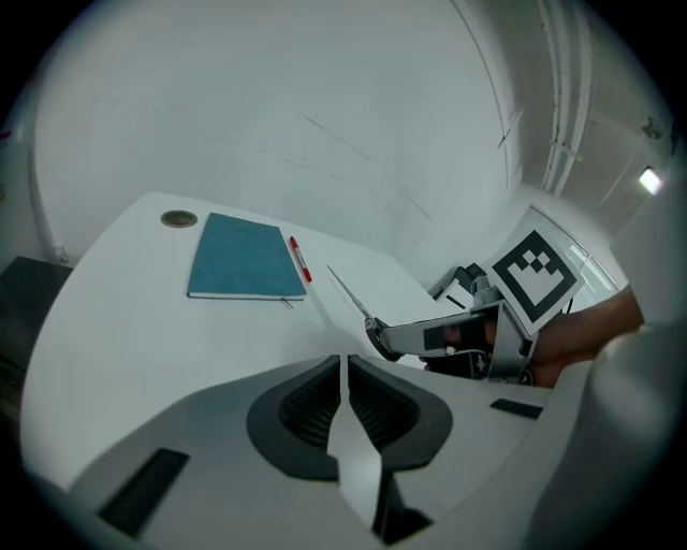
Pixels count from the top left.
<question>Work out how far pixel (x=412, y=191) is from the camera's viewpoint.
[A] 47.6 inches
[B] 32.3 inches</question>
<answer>[B]</answer>
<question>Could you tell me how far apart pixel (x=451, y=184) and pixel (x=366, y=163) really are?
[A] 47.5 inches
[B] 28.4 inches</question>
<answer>[B]</answer>
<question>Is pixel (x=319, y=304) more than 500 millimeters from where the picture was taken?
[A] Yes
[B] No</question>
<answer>[B]</answer>
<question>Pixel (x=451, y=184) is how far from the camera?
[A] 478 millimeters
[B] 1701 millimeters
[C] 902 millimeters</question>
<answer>[C]</answer>
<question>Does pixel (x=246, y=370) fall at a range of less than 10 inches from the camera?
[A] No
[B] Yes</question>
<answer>[B]</answer>
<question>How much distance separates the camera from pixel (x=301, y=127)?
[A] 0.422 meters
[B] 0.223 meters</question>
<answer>[A]</answer>
